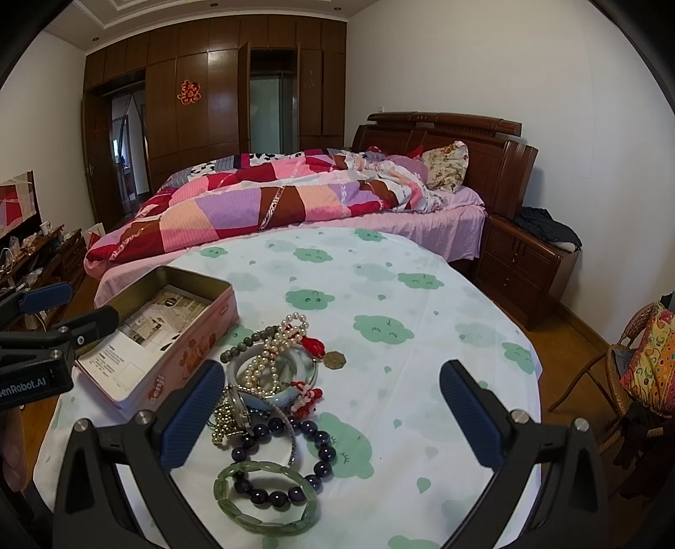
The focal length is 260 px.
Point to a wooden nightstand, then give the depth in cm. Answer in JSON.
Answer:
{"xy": [527, 262], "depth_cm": 102.9}

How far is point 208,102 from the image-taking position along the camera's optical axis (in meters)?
2.273

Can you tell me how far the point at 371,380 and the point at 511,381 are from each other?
151mm

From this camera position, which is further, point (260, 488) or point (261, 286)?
point (261, 286)

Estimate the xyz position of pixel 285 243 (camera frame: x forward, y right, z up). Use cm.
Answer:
(47.8, -8.3, 8.5)

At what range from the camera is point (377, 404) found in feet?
0.696

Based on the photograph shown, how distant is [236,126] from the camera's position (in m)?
2.612

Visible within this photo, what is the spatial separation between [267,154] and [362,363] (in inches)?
88.58

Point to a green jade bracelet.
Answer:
(262, 503)

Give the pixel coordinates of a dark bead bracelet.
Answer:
[312,448]

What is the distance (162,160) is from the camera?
95.02 inches

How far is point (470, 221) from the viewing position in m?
1.214

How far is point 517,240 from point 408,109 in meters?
1.730

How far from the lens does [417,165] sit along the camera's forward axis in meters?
1.419

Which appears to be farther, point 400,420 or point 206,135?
point 206,135

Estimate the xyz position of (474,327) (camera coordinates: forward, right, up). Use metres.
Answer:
(0.285, 0.182, -0.048)

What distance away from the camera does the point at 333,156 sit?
1.435 m

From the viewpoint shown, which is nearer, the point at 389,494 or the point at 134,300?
the point at 389,494

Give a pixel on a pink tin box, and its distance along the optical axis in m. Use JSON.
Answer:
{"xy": [198, 346], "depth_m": 0.241}

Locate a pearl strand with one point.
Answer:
(274, 355)

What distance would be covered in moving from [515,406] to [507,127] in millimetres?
1682

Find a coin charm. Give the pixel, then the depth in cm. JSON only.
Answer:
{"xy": [334, 360], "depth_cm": 25.7}

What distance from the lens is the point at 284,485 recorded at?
148 millimetres
